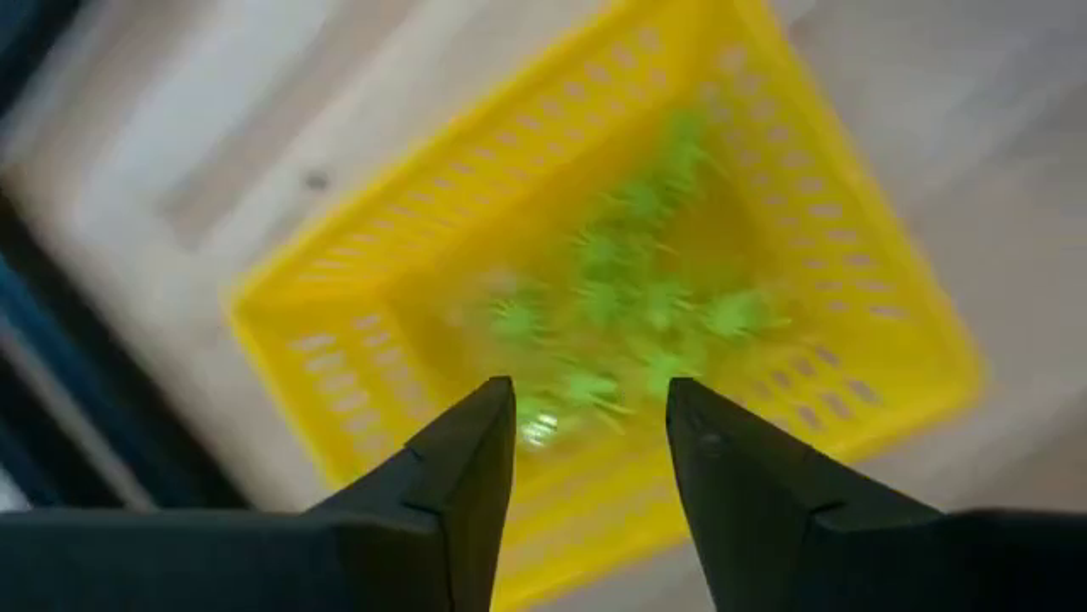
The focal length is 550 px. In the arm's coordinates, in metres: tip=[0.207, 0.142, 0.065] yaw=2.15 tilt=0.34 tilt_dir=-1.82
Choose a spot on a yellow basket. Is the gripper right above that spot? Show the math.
Yellow basket: at (867, 373)
Where the gripper would land: (631, 347)
Error right in the image ~ 0.061 m
Error up in the image ~ 0.001 m
Image right, in the arm's axes = (cos(yaw), sin(yaw)) = (cos(2.15), sin(2.15)) = (-0.547, 0.837)
Image up, in the arm's axes = (-sin(yaw), cos(yaw)) = (-0.837, -0.547)
Move = error right * image right + error up * image up = 0.061 * (-0.547, 0.837) + 0.001 * (-0.837, -0.547) = (-0.034, 0.051) m
Goal = tip + move = (0.207, 0.142) + (-0.034, 0.051) = (0.173, 0.193) m
Length of the move = sqrt((-0.034)**2 + 0.051**2) = 0.061 m
Lined up (within 0.02 m)? 0.061 >= 0.02, so no
